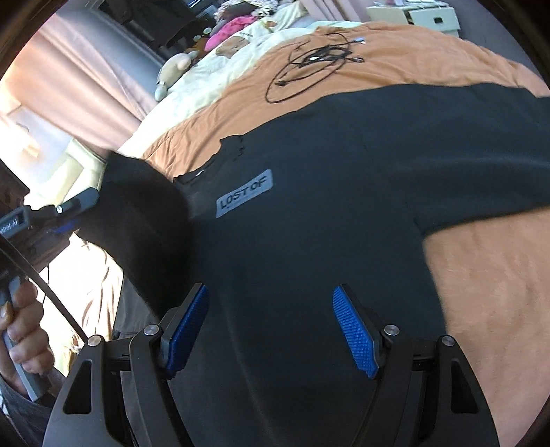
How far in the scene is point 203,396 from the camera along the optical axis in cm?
16.4

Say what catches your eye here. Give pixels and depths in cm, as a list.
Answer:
- black tee [343,205]: 19.7 cm

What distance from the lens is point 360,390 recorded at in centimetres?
10.8

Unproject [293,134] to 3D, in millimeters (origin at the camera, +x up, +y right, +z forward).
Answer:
(128, 27, 305)

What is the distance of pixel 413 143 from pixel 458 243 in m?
0.116

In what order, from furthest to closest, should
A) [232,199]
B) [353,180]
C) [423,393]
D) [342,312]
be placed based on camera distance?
[232,199] > [353,180] > [342,312] > [423,393]

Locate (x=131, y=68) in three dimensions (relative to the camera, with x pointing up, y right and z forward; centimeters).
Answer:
(111.0, -99.5, 103.8)

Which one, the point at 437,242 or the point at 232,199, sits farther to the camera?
the point at 232,199

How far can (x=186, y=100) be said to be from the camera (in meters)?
0.881

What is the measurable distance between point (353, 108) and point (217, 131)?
38.9cm

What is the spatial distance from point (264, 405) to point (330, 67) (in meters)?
0.554

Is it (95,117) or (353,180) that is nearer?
(353,180)

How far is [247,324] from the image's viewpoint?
18.6 cm

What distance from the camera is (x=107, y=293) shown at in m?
0.511

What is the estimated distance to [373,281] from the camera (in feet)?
0.487

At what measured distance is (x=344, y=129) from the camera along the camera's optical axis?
0.826 feet

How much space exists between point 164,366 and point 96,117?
1.822 m

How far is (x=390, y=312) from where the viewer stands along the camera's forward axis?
0.129 meters
